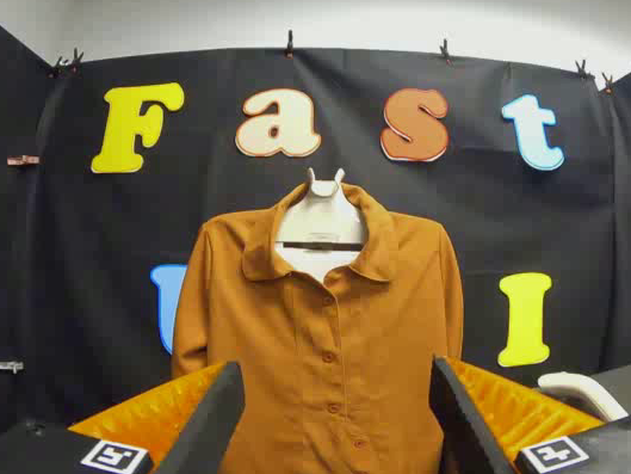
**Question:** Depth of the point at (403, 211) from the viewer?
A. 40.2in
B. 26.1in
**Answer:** A. 40.2in

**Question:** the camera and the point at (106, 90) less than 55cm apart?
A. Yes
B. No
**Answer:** B. No

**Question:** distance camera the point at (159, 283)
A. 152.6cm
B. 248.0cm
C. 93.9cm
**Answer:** C. 93.9cm

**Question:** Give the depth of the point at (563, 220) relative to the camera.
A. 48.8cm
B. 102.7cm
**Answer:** B. 102.7cm

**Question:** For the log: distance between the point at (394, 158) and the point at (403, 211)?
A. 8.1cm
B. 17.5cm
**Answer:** B. 17.5cm

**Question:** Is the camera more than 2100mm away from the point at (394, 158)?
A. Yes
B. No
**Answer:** B. No

